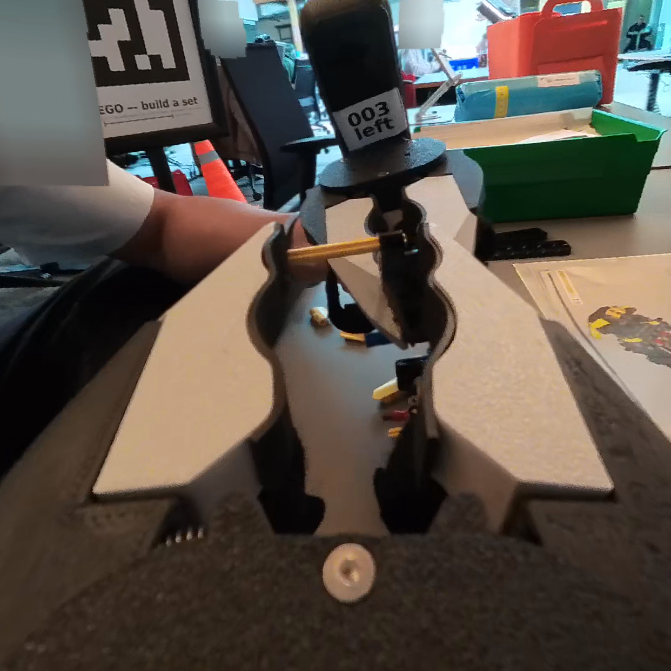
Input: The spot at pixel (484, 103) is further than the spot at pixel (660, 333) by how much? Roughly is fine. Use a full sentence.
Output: Depth-wise, the spot at pixel (484, 103) exceeds the spot at pixel (660, 333) by 77 cm.
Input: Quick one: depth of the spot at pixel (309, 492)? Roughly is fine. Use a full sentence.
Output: Along the camera's viewing axis, the spot at pixel (309, 492) is 25 cm out.
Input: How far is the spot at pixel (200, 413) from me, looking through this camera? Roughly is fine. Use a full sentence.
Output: Relative to the camera, the spot at pixel (200, 413) sits at a depth of 8 cm.
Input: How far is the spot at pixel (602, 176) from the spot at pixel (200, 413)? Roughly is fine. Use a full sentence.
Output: Measured point to point, the spot at pixel (602, 176) and the spot at pixel (200, 413) are 57 cm apart.
